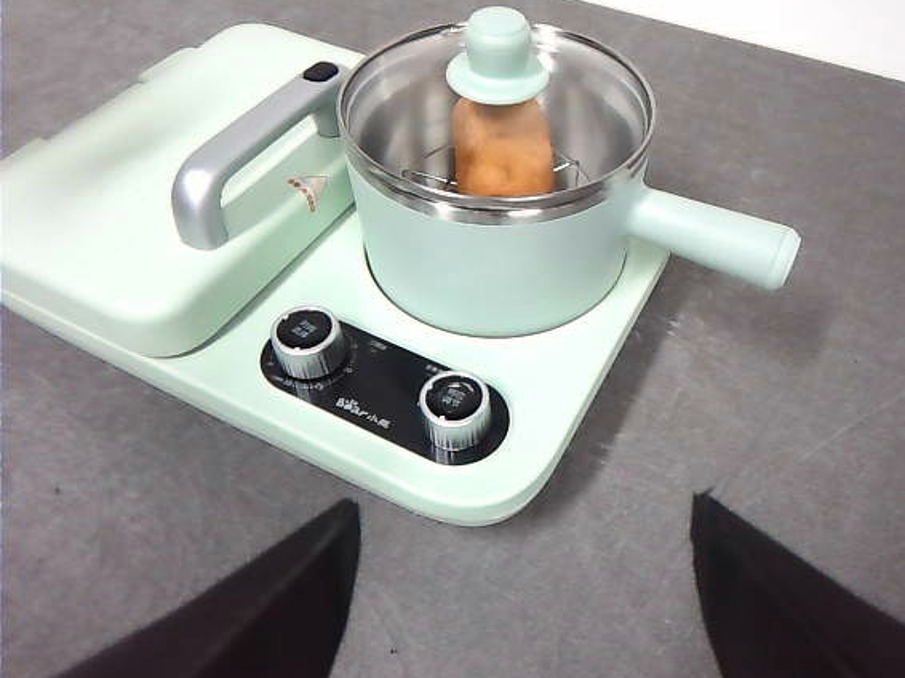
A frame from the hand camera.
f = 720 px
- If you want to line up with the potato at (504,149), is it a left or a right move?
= left
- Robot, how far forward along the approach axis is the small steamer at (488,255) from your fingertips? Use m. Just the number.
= 0.228
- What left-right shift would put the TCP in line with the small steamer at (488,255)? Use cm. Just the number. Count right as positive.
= -1.8
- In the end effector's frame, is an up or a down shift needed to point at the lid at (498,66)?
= up
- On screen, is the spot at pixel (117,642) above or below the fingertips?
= below
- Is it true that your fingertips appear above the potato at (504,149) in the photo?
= no
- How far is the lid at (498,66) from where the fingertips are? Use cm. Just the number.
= 26.2
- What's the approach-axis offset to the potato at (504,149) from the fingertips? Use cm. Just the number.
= 26.1
